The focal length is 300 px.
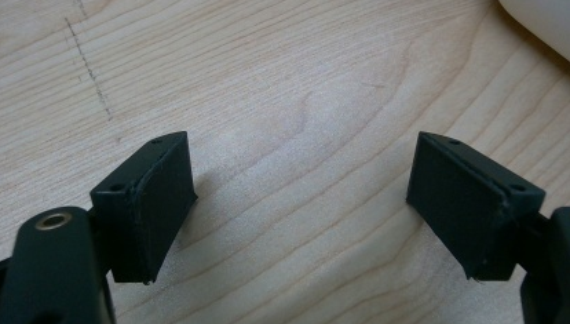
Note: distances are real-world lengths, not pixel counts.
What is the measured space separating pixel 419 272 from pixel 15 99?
162mm

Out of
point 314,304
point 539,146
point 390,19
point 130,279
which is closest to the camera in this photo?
point 130,279

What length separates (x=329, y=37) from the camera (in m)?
0.133

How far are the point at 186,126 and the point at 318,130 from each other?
0.166 feet

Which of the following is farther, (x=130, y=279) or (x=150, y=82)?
(x=150, y=82)

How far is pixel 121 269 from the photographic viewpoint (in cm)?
6.9

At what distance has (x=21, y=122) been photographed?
11.4 cm

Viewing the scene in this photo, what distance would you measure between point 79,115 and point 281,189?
85 millimetres

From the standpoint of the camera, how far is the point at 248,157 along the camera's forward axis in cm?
10.9

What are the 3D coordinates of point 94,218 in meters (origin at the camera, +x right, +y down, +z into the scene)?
(-0.042, 0.013, 0.066)

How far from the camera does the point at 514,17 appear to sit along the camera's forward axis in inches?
5.12

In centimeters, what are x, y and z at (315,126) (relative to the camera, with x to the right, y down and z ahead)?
(1.2, -1.4, 11.5)

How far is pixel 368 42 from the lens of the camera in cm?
13.2

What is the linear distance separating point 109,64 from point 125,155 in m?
0.045

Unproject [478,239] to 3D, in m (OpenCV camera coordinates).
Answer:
(0.046, 0.018, 0.070)

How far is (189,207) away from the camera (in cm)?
9.9

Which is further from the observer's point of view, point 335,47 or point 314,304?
point 335,47

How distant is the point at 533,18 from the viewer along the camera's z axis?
0.121 metres

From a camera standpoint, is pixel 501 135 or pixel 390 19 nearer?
pixel 501 135

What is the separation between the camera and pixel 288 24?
136 millimetres

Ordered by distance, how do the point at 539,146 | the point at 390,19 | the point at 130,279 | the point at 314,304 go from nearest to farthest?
the point at 130,279 < the point at 314,304 < the point at 539,146 < the point at 390,19

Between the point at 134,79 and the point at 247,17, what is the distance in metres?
0.057

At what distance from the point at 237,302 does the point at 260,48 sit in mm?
100
